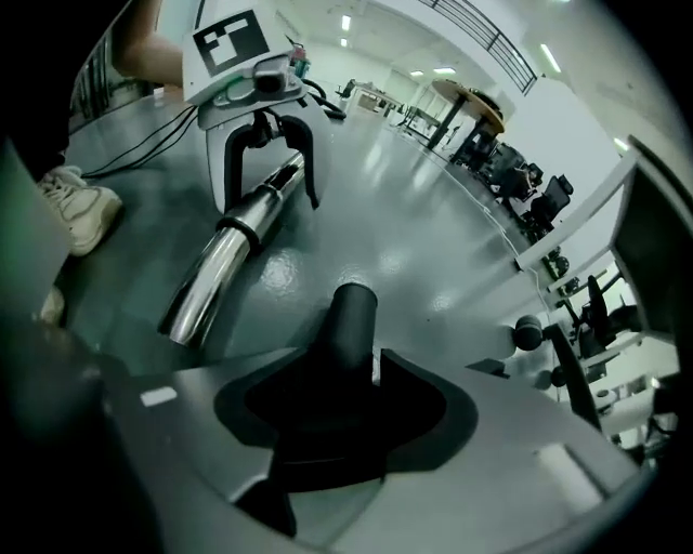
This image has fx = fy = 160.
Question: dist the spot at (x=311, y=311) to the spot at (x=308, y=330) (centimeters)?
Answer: 1.9 cm.

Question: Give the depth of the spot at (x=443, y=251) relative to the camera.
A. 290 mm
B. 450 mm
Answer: A.

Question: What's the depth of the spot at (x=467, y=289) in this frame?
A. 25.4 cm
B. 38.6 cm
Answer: A.

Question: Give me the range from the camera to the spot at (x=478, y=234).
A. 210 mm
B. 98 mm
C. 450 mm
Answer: C.

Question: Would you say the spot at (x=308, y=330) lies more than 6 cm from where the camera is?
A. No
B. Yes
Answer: B.

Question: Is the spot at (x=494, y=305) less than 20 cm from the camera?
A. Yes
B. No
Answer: B.

